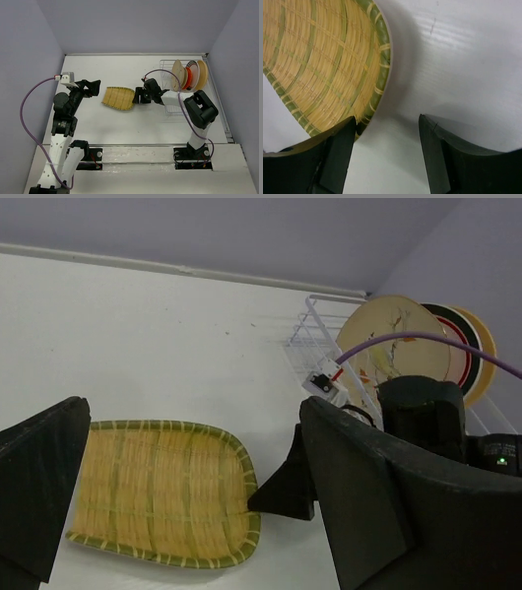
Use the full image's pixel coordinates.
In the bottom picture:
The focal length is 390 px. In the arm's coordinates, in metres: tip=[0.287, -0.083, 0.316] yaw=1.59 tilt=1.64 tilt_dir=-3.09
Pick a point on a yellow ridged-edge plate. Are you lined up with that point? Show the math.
Yellow ridged-edge plate: at (163, 492)
Spot straight below the gripper: (80, 582)
Offset right in the picture ≈ 0.069 m
Offset up in the picture ≈ 0.098 m
Picture right, in the arm's axes = (cos(yaw), sin(yaw)) = (cos(1.59), sin(1.59)) = (-0.019, 1.000)
Picture up, in the arm's axes = (-sin(yaw), cos(yaw)) = (-1.000, -0.019)
Move = offset right × picture right + offset up × picture up = 0.069 × (-0.019, 1.000) + 0.098 × (-1.000, -0.019) = (-0.099, 0.067) m
Goal = tip + move = (0.287, -0.083) + (-0.099, 0.067) = (0.188, -0.016) m
Length of the move = √((-0.099)² + 0.067²) = 0.120 m
Lined up (within 0.02 m)? 0.120 ≥ 0.02, so no
